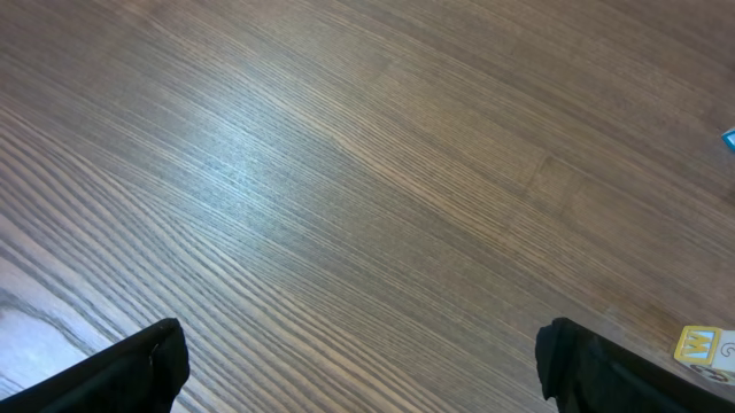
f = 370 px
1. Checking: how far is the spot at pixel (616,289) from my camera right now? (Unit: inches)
The spot at pixel (616,289) sits about 12.0 inches away.
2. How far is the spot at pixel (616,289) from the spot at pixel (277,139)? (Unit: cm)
approx 30.9 centimeters
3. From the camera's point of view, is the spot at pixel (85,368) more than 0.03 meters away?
yes
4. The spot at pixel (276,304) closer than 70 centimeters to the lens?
yes
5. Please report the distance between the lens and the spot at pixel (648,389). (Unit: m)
The depth is 0.062 meters.
